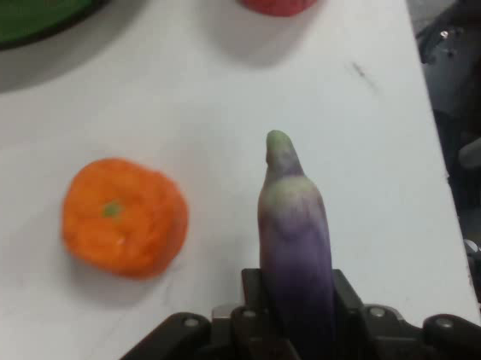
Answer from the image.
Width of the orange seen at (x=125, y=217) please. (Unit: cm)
About 6 centimetres.
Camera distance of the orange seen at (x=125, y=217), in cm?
Roughly 24 centimetres from the viewpoint.
